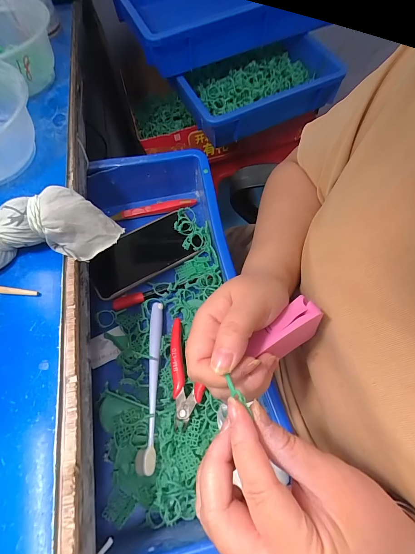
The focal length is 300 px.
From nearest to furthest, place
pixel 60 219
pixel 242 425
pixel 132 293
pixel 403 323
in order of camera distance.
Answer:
1. pixel 242 425
2. pixel 403 323
3. pixel 60 219
4. pixel 132 293

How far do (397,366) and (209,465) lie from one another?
132 mm

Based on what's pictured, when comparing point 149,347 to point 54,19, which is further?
point 54,19

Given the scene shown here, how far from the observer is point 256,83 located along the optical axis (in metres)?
0.56

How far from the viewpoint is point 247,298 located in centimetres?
19.5

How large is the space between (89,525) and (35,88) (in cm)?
45.1

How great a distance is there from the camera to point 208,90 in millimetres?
573

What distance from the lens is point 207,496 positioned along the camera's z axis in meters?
0.15

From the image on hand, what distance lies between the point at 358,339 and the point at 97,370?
27.8 cm

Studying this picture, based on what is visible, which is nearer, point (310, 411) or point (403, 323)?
point (403, 323)

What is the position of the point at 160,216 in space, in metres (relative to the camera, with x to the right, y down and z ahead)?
(-0.069, -0.090, 0.441)

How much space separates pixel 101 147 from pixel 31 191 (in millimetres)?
772

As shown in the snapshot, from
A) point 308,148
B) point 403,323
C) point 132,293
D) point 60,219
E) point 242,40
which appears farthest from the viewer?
point 242,40

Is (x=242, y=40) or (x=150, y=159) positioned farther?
(x=242, y=40)

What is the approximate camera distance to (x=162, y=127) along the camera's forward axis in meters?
0.65

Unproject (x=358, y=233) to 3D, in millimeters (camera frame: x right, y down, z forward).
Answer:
(110, -32, 216)

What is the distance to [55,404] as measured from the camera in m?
0.22

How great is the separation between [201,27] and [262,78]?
15.0 centimetres

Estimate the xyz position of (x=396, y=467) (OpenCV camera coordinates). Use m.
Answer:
(0.117, 0.118, 0.183)

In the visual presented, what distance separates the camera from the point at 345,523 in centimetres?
13.9

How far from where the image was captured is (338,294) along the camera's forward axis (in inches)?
8.81

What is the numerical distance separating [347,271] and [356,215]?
0.04 metres

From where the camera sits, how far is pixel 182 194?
0.46 m
